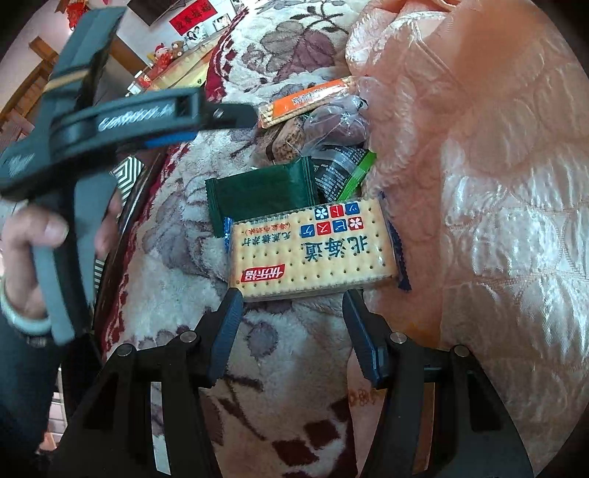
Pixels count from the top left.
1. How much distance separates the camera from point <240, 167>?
0.225 m
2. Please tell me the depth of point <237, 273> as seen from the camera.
0.145 m
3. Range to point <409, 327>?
0.113 m
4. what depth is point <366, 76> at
0.149 m
